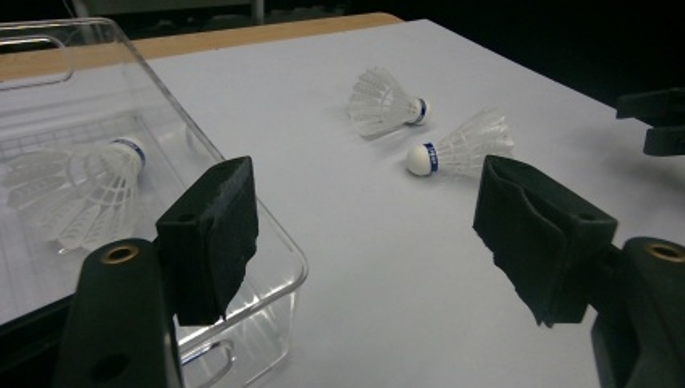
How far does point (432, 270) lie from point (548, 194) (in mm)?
166

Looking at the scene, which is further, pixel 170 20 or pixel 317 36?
pixel 170 20

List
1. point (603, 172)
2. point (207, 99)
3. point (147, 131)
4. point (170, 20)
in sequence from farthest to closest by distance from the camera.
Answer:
point (170, 20) > point (603, 172) > point (207, 99) > point (147, 131)

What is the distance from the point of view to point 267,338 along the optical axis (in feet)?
0.610

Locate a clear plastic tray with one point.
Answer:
(267, 322)

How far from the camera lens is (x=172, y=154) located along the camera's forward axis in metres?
0.251

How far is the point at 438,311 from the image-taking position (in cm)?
21.6

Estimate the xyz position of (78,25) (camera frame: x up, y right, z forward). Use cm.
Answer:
(11.9, -18.6, 24.5)

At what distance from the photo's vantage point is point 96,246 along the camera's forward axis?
8.12 inches

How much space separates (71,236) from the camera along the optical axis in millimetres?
209

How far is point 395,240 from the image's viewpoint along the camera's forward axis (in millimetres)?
251

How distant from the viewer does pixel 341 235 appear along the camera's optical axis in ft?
0.809

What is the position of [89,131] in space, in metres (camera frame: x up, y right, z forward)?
(0.050, -0.202, 0.278)

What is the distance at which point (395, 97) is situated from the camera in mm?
320

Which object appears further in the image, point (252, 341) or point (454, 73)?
point (454, 73)

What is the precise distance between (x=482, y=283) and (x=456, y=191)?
0.298 feet

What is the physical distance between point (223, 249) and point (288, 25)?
1.858 feet

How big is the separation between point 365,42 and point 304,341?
17.77 inches
